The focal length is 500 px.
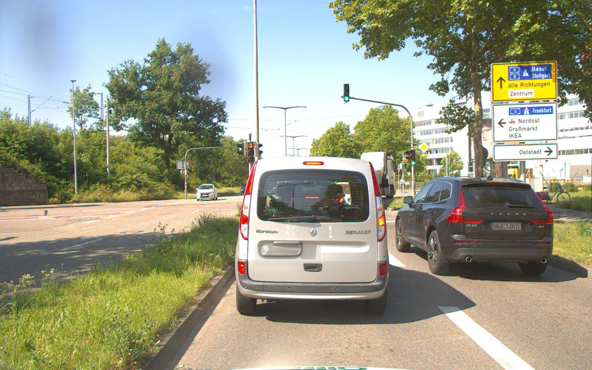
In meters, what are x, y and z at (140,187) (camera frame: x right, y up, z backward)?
(-16.32, -0.58, -50.79)

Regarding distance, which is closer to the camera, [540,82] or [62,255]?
[62,255]

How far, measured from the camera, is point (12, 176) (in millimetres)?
40241

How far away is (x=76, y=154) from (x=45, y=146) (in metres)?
2.80

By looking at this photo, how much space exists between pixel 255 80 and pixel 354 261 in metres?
19.5

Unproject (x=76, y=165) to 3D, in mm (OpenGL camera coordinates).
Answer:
(-19695, 1396, -43776)

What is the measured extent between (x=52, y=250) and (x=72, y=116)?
4783 centimetres

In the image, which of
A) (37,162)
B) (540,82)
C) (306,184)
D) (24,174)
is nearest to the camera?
(306,184)

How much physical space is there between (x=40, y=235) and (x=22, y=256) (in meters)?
6.63

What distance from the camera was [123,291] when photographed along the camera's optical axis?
5130mm

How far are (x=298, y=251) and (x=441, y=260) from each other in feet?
12.4

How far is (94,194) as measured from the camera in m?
44.7

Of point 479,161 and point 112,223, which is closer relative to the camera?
point 479,161

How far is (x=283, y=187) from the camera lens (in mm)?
7057

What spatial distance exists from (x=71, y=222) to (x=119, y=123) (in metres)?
48.9

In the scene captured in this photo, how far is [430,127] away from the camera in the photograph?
82.6 ft

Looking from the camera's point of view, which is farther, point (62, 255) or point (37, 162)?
point (37, 162)

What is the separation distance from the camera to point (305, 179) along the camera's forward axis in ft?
24.9

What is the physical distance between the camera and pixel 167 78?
229ft

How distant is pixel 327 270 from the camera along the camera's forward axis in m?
5.28

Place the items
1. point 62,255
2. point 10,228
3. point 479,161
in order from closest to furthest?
1. point 62,255
2. point 479,161
3. point 10,228

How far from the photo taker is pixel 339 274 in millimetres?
5310

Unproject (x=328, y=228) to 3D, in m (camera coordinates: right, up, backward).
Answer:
(0.30, -0.48, -5.32)
